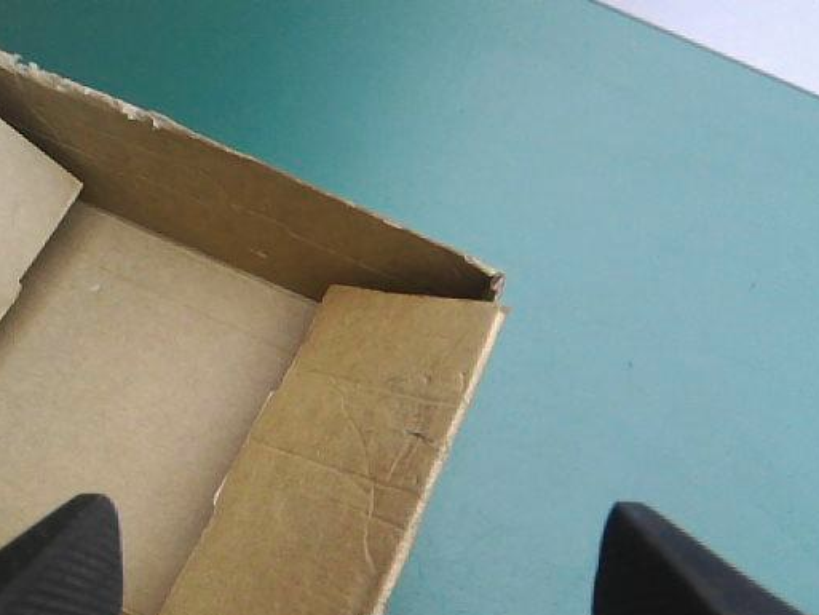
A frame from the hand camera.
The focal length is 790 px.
whats the distance gripper tips -> the box at 94,302
Report lengths in cm. Just the number.
32.6
